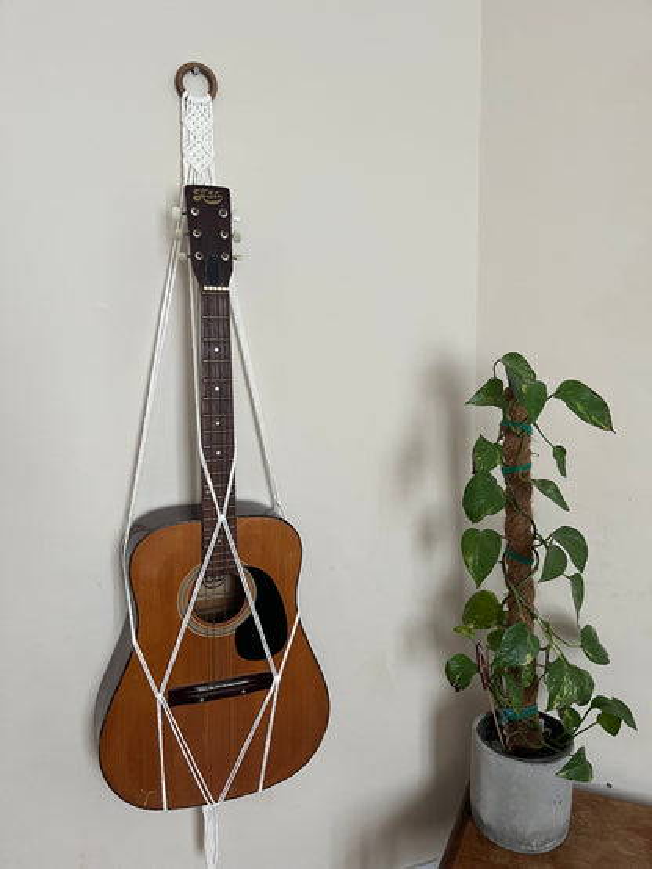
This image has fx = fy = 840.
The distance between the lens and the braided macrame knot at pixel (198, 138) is 1.38 m.
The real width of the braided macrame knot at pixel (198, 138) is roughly 0.05 m.
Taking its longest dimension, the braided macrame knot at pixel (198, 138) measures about 0.14 m.
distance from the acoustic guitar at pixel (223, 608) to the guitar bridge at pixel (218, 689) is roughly 0.13 m
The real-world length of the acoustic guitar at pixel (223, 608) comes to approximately 0.99 m.
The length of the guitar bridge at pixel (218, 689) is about 0.17 m.
